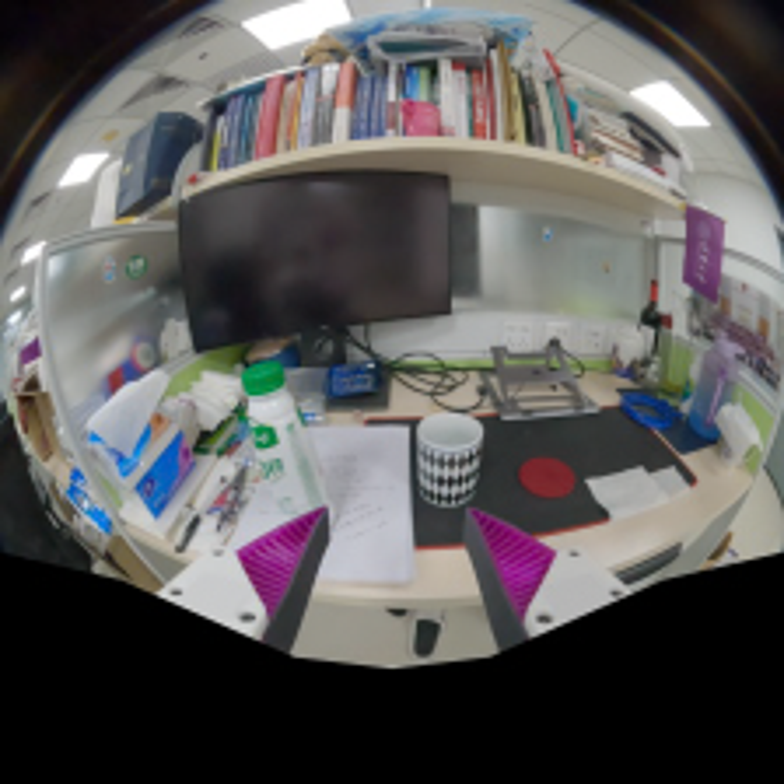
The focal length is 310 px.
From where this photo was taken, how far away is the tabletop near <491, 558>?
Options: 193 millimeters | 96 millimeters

96 millimeters

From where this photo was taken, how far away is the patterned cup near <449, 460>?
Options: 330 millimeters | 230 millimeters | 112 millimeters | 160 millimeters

330 millimeters

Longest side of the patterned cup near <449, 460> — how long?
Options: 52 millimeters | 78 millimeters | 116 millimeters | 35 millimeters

116 millimeters

